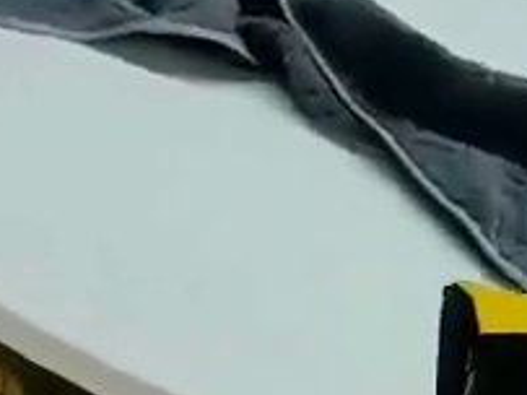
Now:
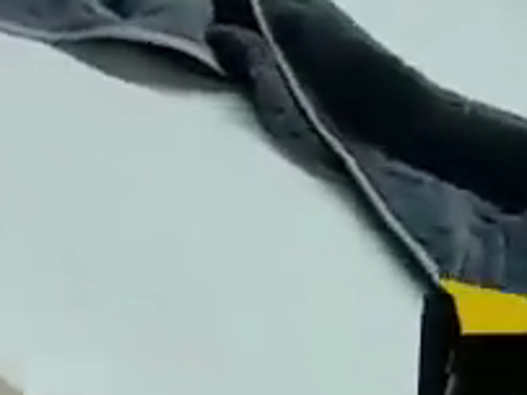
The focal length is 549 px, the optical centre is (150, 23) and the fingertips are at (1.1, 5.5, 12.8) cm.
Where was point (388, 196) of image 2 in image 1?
[423, 164]
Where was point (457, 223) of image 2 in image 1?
[490, 186]
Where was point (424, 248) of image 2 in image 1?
[462, 208]
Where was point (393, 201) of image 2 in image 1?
[428, 168]
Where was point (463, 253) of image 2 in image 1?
[498, 214]
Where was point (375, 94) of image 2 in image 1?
[402, 71]
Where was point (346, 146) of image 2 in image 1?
[379, 121]
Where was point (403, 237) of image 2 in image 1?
[441, 200]
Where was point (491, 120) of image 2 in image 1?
[512, 88]
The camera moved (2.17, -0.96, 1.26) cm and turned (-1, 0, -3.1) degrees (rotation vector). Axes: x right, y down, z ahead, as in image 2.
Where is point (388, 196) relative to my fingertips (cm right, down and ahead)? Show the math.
Match in image 1: (423, 164)
Lens distortion: noticeable, but triangulation still works here
With the camera's turn undone = (423, 164) rotated by (1, 0, 3.1) degrees = (414, 168)
Shift in y = 168 - 196 = -28 px
Pixels from centre = 168 - 23 = 145 px
Depth = (focal length × move down - pixels from centre × move ahead) / shift = (549 × (-0.96) - 145 × 1.26) / (-28) = (-527.04 - 182.7) / (-28) = -709.74 / (-28) = 25.3 cm
Right of the camera ≈ 12.3 cm
Down from the camera ≈ 8.9 cm
Offset = (right, down, depth) - fingertips = (12.3, 8.9, 25.3) - (1.1, 5.5, 12.8) = (11.2, 3.4, 12.5) cm
If I closed now, would that point be between the fingertips? no
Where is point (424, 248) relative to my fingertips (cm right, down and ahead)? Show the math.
Match in image 1: (462, 208)
Lens distortion: noticeable, but triangulation still works here
With the camera's turn undone = (462, 208) rotated by (1, 0, 3.1) degrees = (450, 214)
Shift in y = 214 - 248 = -34 px
Pixels from centre = 214 - 23 = 191 px
Depth = (focal length × move down - pixels from centre × move ahead) / shift = (549 × (-0.96) - 191 × 1.26) / (-34) = (-527.04 - 240.66) / (-34) = -767.7 / (-34) = 22.6 cm
Right of the camera ≈ 13.3 cm
Down from the camera ≈ 10.9 cm
Offset = (right, down, depth) - fingertips = (13.3, 10.9, 22.6) - (1.1, 5.5, 12.8) = (12.2, 5.4, 9.8) cm
If I closed now, would that point be between the fingertips? no
